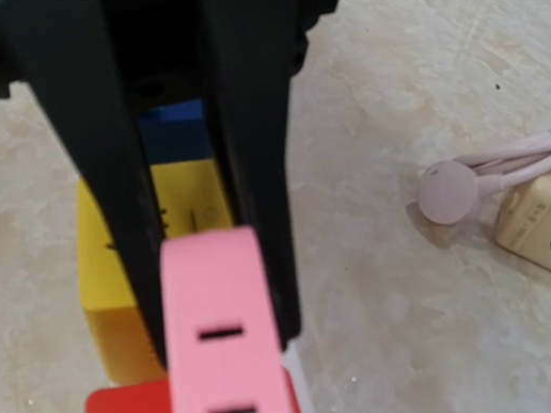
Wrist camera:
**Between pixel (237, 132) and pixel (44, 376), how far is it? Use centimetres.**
About 18.5 cm.

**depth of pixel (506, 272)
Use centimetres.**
30.5 cm from the camera.

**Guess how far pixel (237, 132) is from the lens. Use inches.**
Somewhere near 3.8 in.

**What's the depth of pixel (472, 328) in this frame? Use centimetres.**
Depth: 27.8 cm.

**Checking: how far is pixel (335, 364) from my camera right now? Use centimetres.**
25.3 cm from the camera.

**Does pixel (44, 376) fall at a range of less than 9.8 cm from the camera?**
No.

